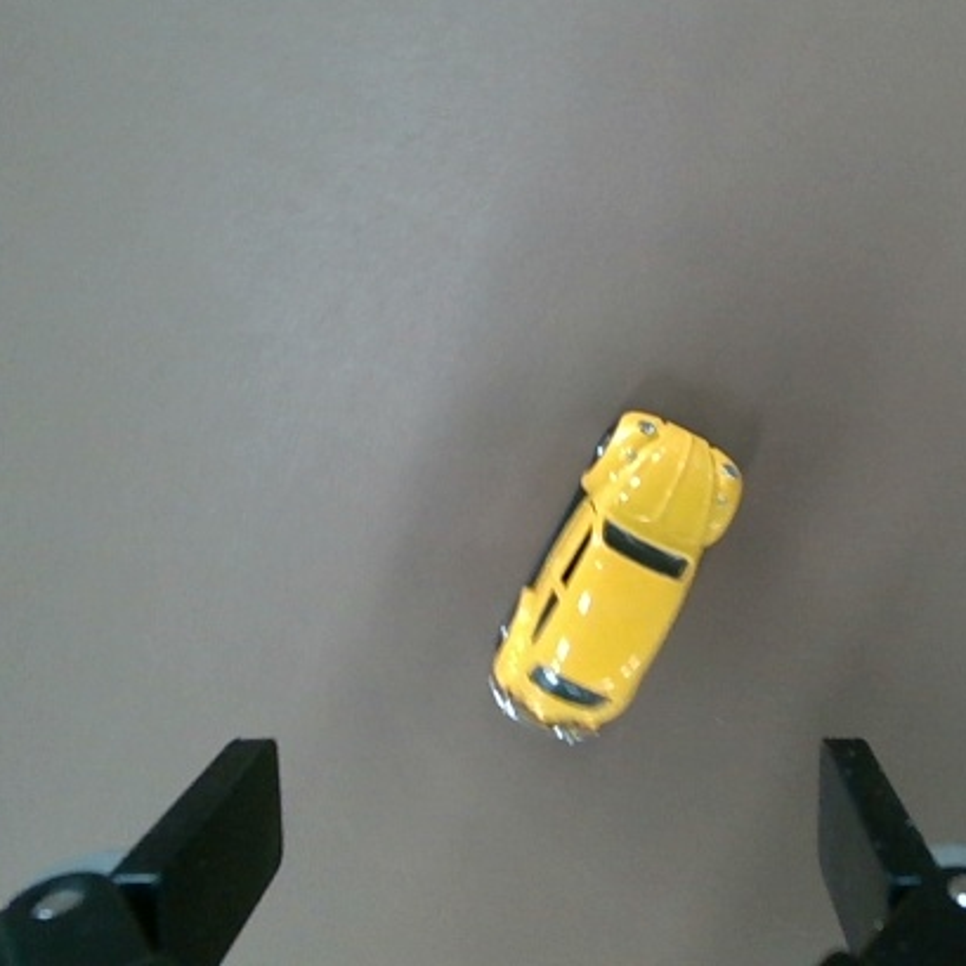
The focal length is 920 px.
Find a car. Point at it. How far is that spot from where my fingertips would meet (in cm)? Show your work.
Where the fingertips would meet: at (552, 755), depth ≈ 16.4 cm
Car: at (617, 582), depth ≈ 27.7 cm
Ahead = object depth − fingertip depth = 27.7 − 16.4 = 11.3 cm
Right of the fingertips ≈ 1.3 cm
Down from the fingertips ≈ -1.0 cm
Straight-line distance = √(ahead² + right² + down²) = √(11.3² + 1.3² + (-1.0)²) = 11.4 cm
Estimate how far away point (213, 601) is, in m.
0.295
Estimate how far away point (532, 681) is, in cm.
28.6
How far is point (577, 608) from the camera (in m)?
0.279
